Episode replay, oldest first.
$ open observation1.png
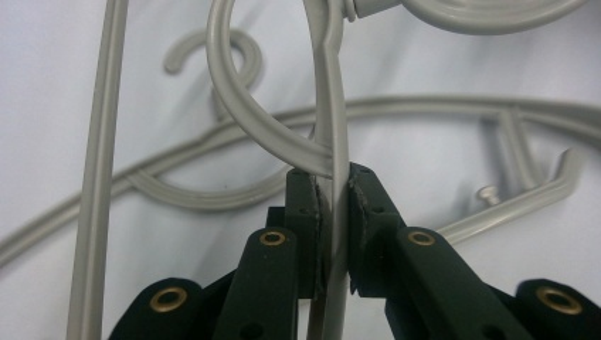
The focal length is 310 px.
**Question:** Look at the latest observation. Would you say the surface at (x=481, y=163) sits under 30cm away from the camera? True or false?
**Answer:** true

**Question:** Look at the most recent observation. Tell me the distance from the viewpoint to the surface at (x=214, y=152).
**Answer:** 18.5cm

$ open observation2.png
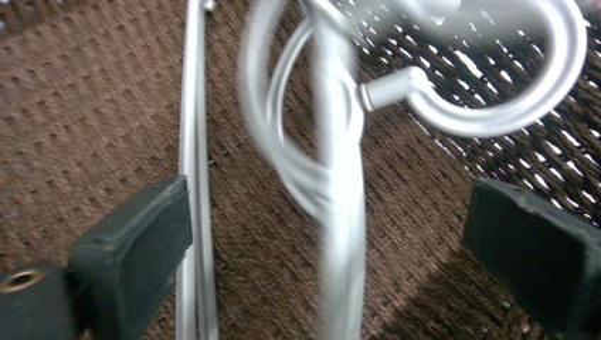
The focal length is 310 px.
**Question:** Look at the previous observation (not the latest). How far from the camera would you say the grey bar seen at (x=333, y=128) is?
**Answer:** 9.8cm

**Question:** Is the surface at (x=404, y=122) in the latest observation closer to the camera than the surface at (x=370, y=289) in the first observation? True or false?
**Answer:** false

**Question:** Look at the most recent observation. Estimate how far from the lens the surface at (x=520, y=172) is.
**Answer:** 18.1cm

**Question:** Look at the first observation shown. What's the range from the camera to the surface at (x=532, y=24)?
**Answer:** 11.1cm

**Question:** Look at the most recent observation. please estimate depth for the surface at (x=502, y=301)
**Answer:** 18.3cm

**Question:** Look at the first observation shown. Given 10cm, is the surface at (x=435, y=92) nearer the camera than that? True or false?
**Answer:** false

